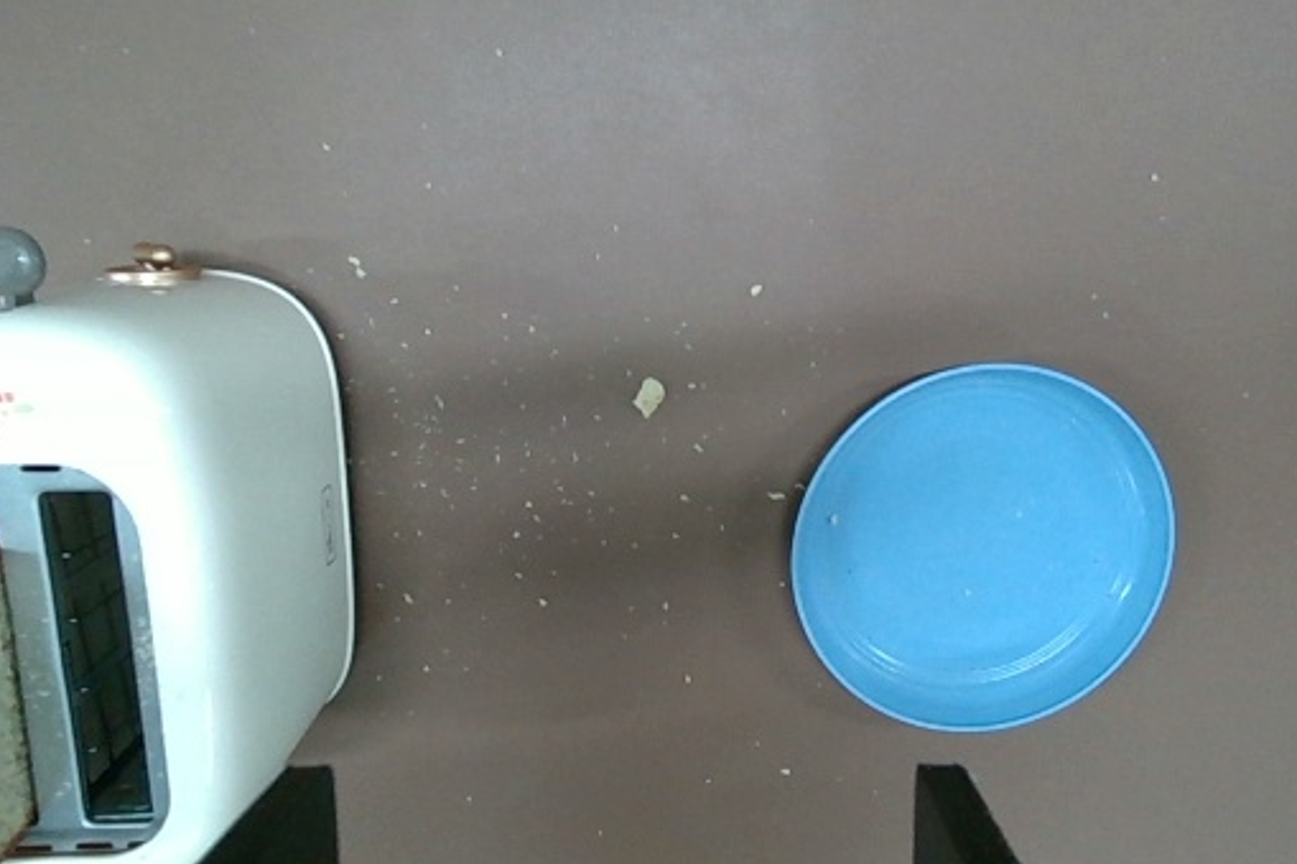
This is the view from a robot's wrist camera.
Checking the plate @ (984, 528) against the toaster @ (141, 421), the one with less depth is the toaster.
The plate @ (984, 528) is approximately 19.7 cm in width.
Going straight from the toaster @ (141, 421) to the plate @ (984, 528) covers 39.1 cm.
